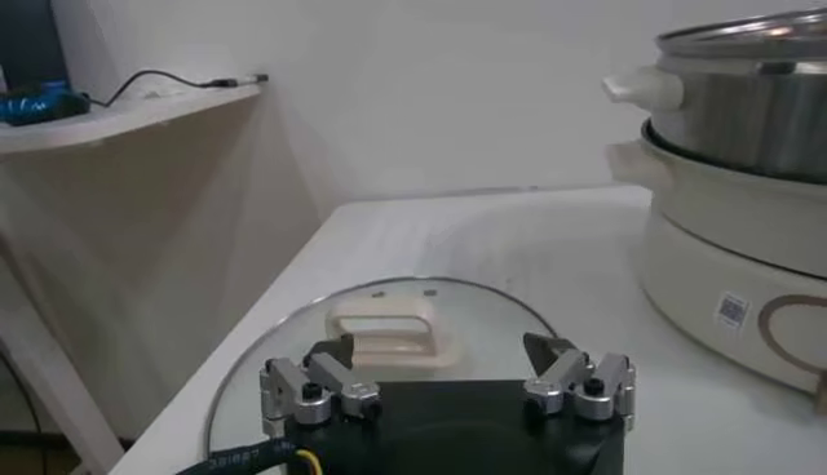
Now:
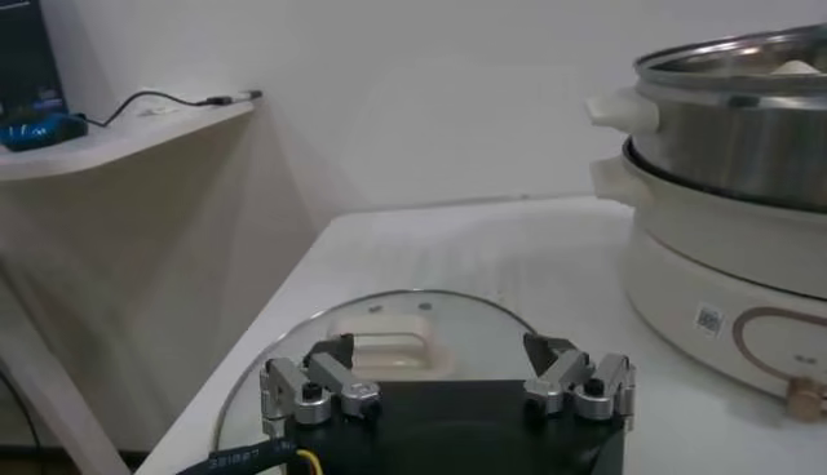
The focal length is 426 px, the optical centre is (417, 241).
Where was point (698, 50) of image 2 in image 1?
[723, 30]
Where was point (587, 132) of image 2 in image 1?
[600, 122]
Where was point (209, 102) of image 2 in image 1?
[214, 84]
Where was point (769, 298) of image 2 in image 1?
[799, 285]
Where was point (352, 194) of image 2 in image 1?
[357, 182]
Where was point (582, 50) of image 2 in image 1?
[597, 37]
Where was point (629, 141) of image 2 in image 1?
[648, 123]
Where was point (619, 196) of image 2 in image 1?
[637, 179]
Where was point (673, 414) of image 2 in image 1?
[691, 408]
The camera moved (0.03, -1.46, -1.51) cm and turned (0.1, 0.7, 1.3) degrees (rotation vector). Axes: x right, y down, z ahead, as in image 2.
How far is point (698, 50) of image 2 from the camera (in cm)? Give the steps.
In image 1: (723, 30)
Lens distortion: small
Corrected for the turn = (723, 30) rotated by (-0.1, -0.7, -1.3) degrees = (710, 26)
Shift in y = 26 − 50 = -24 px
Pixels from centre = 26 − 241 = -215 px
Depth = (focal length × move down − pixels from centre × move ahead) ÷ shift = (426 × (-1.46) − (-215) × (-1.51)) ÷ (-24) = (-621.96 − 324.65) ÷ (-24) = -946.61 ÷ (-24) = 39.4 cm
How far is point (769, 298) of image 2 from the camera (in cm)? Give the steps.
In image 1: (799, 285)
Lens distortion: small
Corrected for the turn = (799, 285) rotated by (-0.1, -0.7, -1.3) degrees = (791, 277)
Shift in x = 791 − 769 = 22 px
Pixels from centre = 791 − 417 = 374 px
Depth = (focal length × move right − pixels from centre × move ahead) ÷ shift = (426 × 0.03 − 374 × (-1.51)) ÷ 22 = (12.78 − (-564.74)) ÷ 22 = 577.52 ÷ 22 = 26.3 cm
